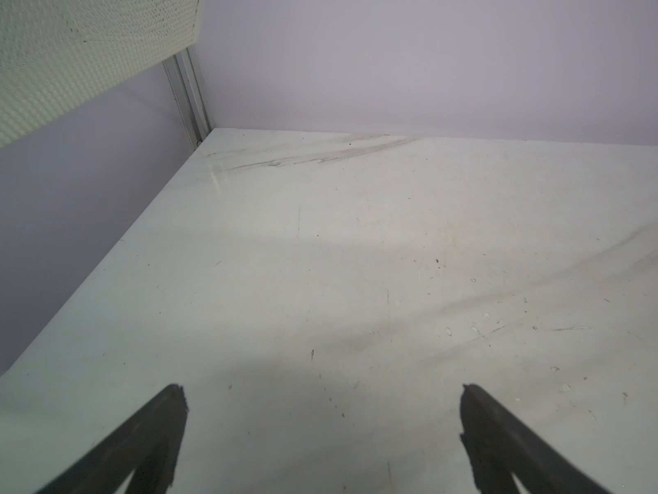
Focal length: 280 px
**Point (462,362) and point (396,31): which of them is farther from the lens? Format: JSON**
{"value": "point (396,31)"}

**camera to point (639,412) distance pls
Measure in cm. Format: JSON**
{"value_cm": 16.4}

**How far back from the lens is point (494,315), in cm? Format: JSON**
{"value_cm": 20.6}

**From this vantage point, how far off is point (466,282), in cm? Format: JSON**
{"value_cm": 22.6}

**How much further from the camera does point (593,54) appear to be than point (60,253), in cm? Format: JSON**
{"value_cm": 8.0}

